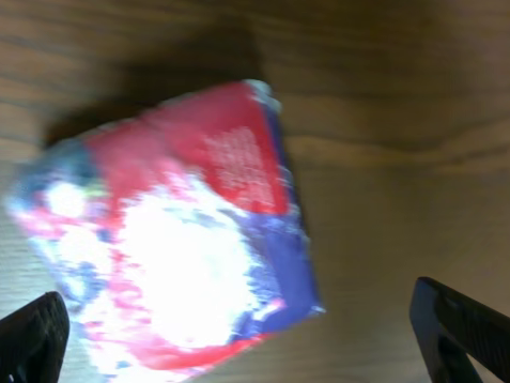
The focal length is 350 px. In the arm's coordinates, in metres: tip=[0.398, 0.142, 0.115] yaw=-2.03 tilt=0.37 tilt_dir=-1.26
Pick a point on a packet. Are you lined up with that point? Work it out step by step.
Packet: pixel (153, 208)
Spot straight below the gripper: (193, 244)
Offset right in the picture ≈ -0.017 m
Offset up in the picture ≈ 0.017 m
Picture right, in the arm's axes = (cos(yaw), sin(yaw)) = (cos(-2.03), sin(-2.03)) = (-0.443, -0.896)
Picture up, in the arm's axes = (-sin(yaw), cos(yaw)) = (0.896, -0.443)
Move = offset right × picture right + offset up × picture up = -0.017 × (-0.443, -0.896) + 0.017 × (0.896, -0.443) = (0.023, 0.008) m
Goal = tip + move = (0.398, 0.142) + (0.023, 0.008) = (0.421, 0.150) m
Length of the move = √(0.023² + 0.008²) = 0.024 m
Lined up (within 0.02 m)? 0.024 ≥ 0.02, so no
